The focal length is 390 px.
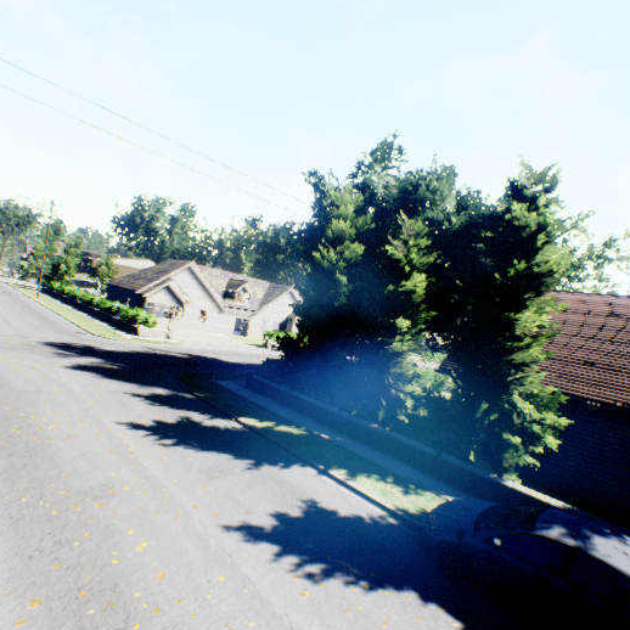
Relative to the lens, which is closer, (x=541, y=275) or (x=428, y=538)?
(x=428, y=538)

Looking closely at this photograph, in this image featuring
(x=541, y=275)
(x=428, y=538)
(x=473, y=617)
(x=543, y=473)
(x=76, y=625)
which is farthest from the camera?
(x=543, y=473)

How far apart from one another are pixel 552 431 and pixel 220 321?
135ft

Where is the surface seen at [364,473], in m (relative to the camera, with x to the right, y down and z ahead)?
(1.49, 4.81, 11.47)

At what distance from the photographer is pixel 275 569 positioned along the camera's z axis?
6.66 m

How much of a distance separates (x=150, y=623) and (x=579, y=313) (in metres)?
18.6

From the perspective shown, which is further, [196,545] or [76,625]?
[196,545]

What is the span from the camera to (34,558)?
601cm

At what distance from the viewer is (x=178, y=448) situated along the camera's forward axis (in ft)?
36.7

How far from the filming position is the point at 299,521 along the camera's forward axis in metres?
8.39

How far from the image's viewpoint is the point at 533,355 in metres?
11.7

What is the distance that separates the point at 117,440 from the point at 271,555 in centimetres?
622

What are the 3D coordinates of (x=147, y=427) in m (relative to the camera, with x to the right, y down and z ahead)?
(-5.31, 3.62, 12.39)

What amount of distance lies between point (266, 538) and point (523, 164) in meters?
13.5

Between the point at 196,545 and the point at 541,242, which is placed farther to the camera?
the point at 541,242

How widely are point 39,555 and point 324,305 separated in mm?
13867

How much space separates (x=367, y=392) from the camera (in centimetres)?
1567

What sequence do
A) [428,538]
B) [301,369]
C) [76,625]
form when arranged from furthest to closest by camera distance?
[301,369] → [428,538] → [76,625]

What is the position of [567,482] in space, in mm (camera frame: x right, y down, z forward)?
(8837, 5880, 13105)

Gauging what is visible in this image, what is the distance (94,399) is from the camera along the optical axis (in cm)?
1420

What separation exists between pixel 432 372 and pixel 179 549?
27.1 m

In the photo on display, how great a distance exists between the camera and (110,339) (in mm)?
27861

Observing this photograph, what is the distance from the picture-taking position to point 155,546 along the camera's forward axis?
6.75 meters
